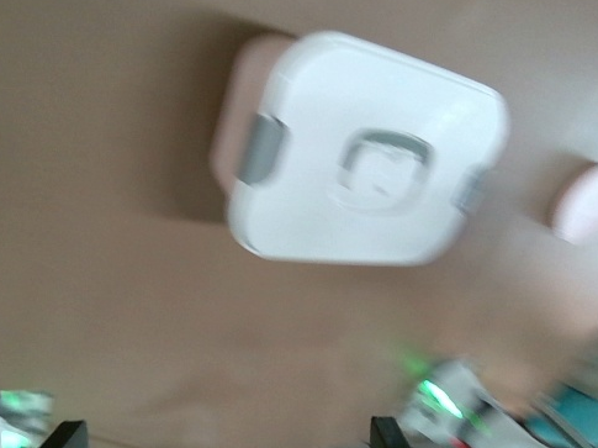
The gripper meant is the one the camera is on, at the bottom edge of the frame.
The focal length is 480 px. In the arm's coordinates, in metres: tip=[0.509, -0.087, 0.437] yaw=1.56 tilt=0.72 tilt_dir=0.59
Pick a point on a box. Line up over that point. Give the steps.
Box: pixel (364, 148)
Spot straight below the gripper: (55, 71)
Gap right in the picture: about 0.267 m
Gap up in the picture: about -0.078 m
Picture right, in the arm's axes = (cos(yaw), sin(yaw)) = (cos(1.56), sin(1.56)) = (0.011, 1.000)
Picture up, in the arm's axes = (-sin(yaw), cos(yaw)) = (-1.000, 0.011)
Move = gap right * picture right + gap up * picture up = 0.267 * (0.011, 1.000) + (-0.078) * (-1.000, 0.011) = (0.081, 0.266) m
Goal = tip + move = (0.509, -0.087) + (0.081, 0.266) = (0.590, 0.179) m
Length of the move = sqrt(0.081^2 + 0.266^2) = 0.278 m
Lined up before the move (within 0.02 m)? 0.278 >= 0.02, so no
